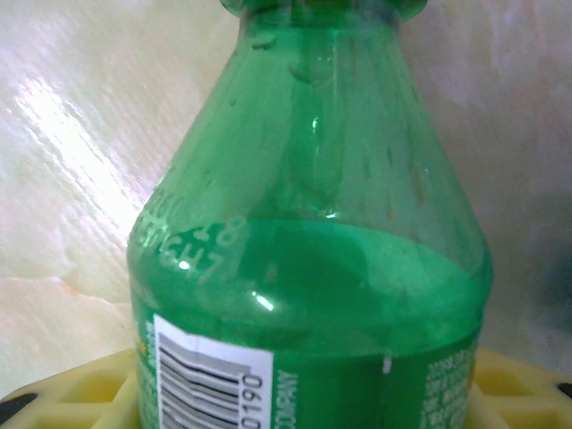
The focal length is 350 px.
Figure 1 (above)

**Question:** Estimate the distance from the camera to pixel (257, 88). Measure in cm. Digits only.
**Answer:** 7

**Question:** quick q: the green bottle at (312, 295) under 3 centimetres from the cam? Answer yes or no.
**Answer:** No.

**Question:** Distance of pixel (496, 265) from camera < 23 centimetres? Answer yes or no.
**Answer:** Yes.

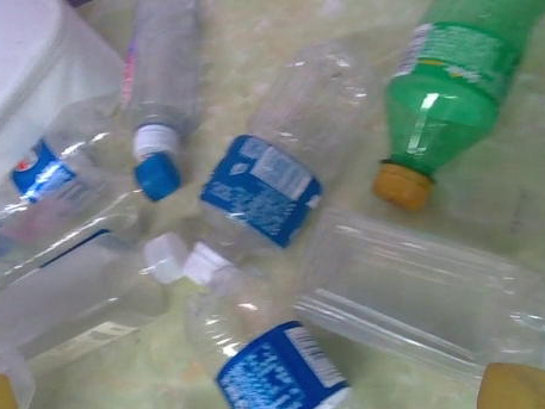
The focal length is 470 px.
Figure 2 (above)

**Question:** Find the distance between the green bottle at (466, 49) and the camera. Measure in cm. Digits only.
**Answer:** 24

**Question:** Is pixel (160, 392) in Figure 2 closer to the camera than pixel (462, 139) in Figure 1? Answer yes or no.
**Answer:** No.

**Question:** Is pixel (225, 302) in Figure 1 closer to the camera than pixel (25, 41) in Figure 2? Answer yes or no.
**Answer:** Yes.

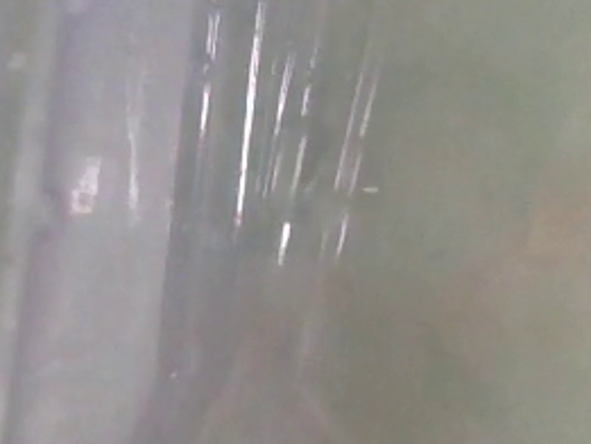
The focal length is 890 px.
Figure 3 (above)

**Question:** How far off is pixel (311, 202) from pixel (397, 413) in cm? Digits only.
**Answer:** 4

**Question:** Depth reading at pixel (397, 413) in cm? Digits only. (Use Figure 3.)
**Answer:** 14

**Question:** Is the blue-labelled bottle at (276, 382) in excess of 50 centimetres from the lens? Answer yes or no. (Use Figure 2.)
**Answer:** No.

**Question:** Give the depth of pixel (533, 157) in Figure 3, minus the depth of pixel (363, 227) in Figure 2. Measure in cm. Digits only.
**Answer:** -8

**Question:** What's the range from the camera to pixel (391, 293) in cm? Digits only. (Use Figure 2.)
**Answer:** 21

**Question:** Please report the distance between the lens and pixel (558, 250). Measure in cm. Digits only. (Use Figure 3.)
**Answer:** 14

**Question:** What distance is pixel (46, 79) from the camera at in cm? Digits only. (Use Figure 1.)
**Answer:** 9

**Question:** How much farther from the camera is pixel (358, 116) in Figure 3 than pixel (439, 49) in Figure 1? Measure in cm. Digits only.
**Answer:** 5

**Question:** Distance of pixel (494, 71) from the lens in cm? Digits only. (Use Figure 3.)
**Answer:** 15

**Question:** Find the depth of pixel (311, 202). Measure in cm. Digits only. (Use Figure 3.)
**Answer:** 14

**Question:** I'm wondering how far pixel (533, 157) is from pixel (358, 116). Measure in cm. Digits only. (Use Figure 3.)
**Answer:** 3

